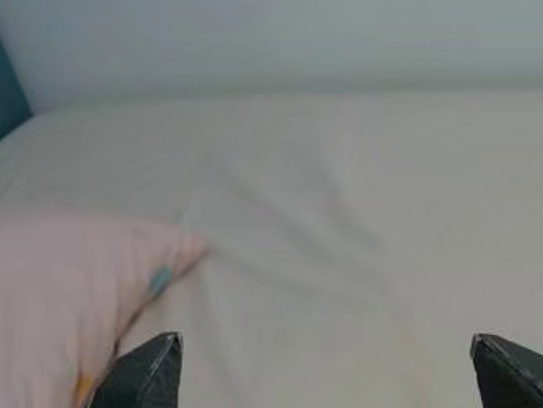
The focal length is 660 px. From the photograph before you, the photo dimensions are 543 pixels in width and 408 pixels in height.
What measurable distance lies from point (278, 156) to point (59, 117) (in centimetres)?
35.2

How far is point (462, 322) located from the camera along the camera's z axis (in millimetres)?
520

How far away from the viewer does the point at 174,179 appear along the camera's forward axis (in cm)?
76.9

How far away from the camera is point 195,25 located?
2.904 ft

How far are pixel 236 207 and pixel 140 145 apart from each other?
7.62 inches

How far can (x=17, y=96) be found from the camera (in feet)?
3.25

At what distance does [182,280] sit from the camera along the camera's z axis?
0.62m

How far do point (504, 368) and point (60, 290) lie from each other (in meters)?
0.47

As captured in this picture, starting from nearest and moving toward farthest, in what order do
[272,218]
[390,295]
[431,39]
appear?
[390,295] → [272,218] → [431,39]

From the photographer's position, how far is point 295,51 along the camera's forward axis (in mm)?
876

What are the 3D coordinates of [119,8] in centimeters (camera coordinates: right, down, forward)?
(-19.8, -25.2, 89.7)

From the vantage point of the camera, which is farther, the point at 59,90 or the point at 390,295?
the point at 59,90

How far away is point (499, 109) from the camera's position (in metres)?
0.80

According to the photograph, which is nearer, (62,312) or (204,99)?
(62,312)

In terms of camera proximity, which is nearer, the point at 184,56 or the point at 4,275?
the point at 4,275

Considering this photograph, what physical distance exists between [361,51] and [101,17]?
1.137 ft

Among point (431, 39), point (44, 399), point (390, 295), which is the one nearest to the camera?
point (44, 399)

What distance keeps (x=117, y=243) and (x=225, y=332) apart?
0.12 metres

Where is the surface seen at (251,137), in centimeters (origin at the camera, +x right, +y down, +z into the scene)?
(-2.4, -7.8, 81.2)

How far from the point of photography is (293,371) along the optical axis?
1.668ft

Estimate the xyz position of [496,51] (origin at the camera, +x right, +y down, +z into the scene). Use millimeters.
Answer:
(275, -185, 830)

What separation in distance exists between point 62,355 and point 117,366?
419 mm

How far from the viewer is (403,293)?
55.8cm
